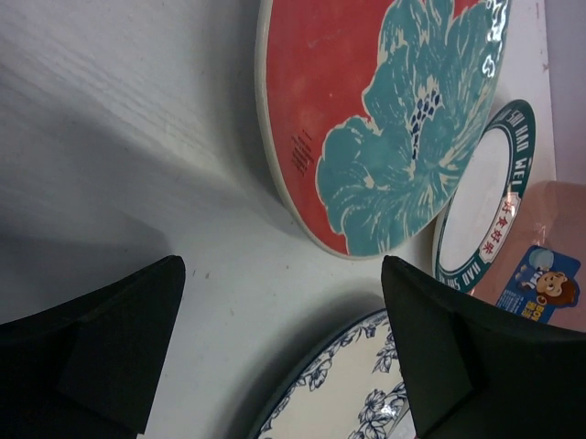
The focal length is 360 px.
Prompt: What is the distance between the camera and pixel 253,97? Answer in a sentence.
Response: That's 6.0 in.

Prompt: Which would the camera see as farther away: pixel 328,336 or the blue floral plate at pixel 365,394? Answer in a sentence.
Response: The blue floral plate at pixel 365,394 is deeper.

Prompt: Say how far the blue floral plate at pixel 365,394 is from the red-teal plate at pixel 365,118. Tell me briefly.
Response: Best guess: 10.0 in.

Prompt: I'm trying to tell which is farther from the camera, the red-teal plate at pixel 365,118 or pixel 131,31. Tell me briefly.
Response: The red-teal plate at pixel 365,118, I'd say.

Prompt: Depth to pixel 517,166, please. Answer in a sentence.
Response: That's 15.2 in.

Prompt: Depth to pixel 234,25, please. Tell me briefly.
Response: Approximately 5.4 in.

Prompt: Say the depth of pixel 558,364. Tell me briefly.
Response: Around 2.0 in.

